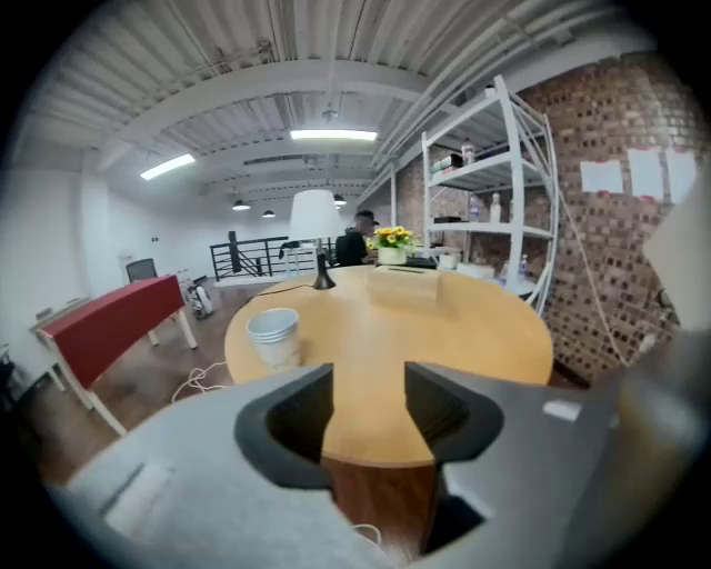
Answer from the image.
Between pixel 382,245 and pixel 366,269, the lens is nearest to pixel 382,245.
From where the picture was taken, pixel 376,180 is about 404 cm away.
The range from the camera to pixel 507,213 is 118 cm.
